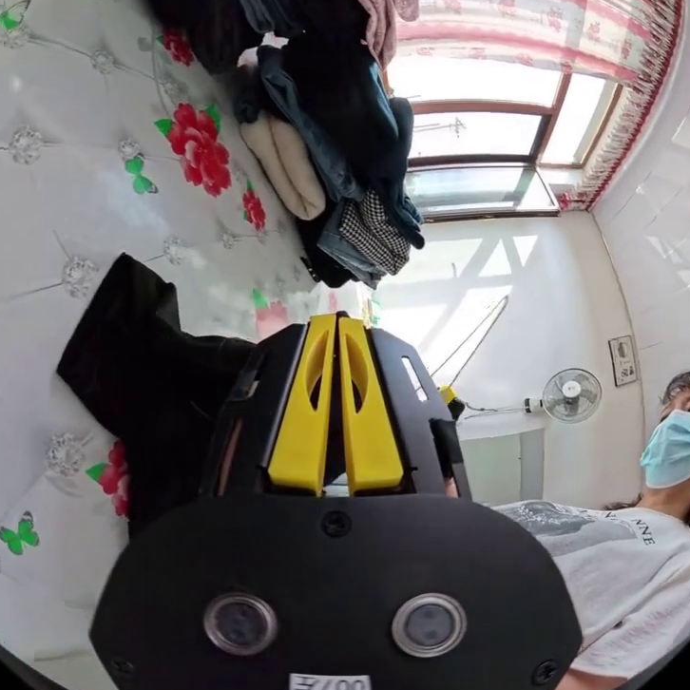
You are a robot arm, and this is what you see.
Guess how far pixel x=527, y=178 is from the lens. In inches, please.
74.4

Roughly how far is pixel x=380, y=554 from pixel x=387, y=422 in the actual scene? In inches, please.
1.5

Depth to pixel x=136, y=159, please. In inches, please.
7.0

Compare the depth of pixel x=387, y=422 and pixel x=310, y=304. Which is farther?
pixel x=310, y=304

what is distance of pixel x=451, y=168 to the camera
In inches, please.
78.2

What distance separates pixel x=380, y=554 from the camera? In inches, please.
1.8

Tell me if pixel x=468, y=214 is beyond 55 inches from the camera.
yes

